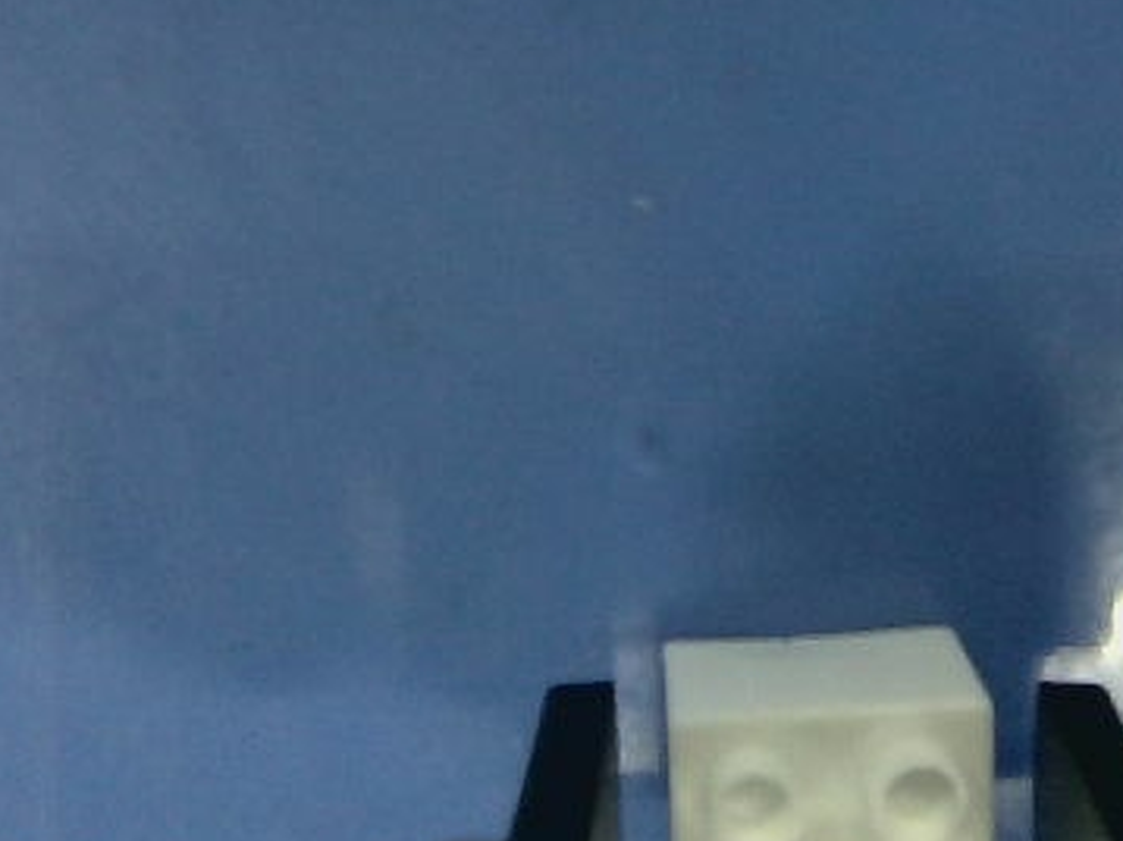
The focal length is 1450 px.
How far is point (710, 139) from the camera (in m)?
0.163
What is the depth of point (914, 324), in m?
0.166
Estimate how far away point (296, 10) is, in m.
0.159
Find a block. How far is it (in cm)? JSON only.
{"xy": [826, 751], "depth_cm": 14.9}
